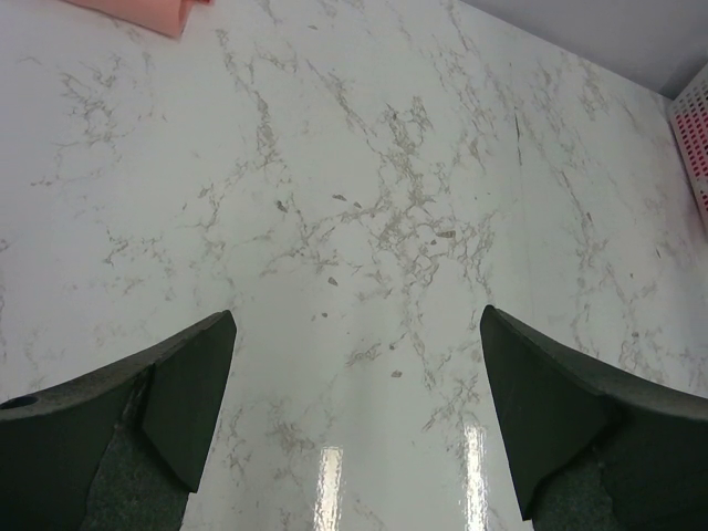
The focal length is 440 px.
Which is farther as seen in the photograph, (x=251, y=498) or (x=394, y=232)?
(x=394, y=232)

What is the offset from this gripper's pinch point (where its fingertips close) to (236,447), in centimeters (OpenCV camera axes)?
(-9.4, 12.0, 18.2)

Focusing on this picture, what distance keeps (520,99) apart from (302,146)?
35.2 centimetres

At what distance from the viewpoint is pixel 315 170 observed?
44.4 cm

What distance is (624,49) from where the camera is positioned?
707mm

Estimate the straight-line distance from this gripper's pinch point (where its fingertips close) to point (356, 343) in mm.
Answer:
253

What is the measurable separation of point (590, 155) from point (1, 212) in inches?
27.28

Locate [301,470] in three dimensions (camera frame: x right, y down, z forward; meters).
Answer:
(-0.047, 0.162, 0.343)

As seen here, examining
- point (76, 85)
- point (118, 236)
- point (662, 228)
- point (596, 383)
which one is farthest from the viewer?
point (662, 228)

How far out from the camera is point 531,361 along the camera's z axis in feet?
0.347

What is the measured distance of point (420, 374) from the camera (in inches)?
16.13

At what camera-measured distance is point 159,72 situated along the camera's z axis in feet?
1.364

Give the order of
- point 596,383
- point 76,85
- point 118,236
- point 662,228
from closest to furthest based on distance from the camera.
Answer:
point 596,383 → point 118,236 → point 76,85 → point 662,228

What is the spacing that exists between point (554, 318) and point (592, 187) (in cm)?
22.8

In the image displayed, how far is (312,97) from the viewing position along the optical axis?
0.475 meters

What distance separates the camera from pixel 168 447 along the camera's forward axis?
0.324ft

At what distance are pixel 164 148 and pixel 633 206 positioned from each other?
62.4 cm

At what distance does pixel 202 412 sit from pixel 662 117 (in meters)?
0.901

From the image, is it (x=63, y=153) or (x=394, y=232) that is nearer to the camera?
(x=63, y=153)

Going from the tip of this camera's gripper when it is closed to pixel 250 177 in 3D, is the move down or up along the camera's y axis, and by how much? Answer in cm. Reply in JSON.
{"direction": "up", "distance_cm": 10.5}

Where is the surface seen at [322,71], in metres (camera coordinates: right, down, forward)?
(-0.043, -0.224, 0.493)

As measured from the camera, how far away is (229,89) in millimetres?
439

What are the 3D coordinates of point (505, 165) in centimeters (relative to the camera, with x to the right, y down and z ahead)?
(18.5, -13.1, 55.2)

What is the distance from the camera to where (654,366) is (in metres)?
0.530

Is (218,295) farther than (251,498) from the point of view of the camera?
Yes

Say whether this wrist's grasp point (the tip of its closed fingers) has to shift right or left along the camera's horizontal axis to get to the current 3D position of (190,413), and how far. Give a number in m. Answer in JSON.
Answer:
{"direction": "left", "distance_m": 0.042}

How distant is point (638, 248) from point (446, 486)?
43.8 cm
